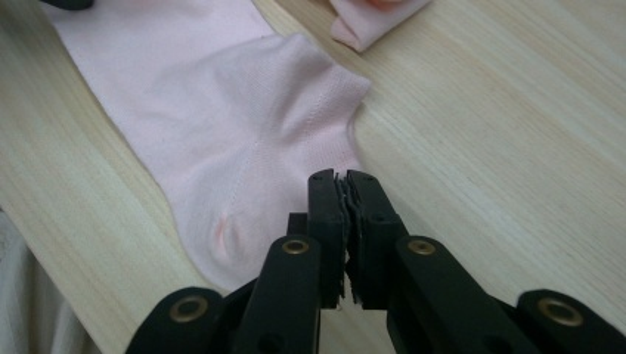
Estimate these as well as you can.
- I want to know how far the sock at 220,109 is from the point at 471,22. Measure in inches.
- 5 in
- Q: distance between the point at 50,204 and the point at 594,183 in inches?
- 9 in
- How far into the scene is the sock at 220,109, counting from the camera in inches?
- 5 in
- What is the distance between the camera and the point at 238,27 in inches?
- 6 in
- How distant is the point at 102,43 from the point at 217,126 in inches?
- 3 in
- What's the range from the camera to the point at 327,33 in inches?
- 6 in
